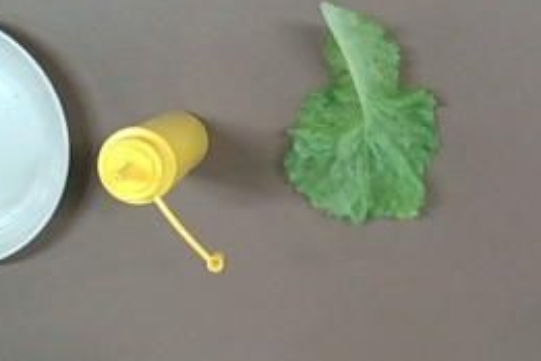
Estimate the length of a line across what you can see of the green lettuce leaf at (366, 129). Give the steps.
Physical span ~ 14.3 cm
Edge pixels: (344, 218), (391, 37)
Apparent span = sqrt((391 - 344)**2 + (218 - 37)**2) = 187 px
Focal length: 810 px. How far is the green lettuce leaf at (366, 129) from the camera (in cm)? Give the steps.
Depth = focal length * physical span / apparent span = 810 * 14.3 / 187 = 61.9 cm
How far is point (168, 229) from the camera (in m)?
0.642
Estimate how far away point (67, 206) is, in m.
0.641
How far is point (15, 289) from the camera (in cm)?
65.5
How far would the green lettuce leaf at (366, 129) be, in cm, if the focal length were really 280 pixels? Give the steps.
Depth = focal length * physical span / apparent span = 280 * 14.3 / 187 = 21.4 cm
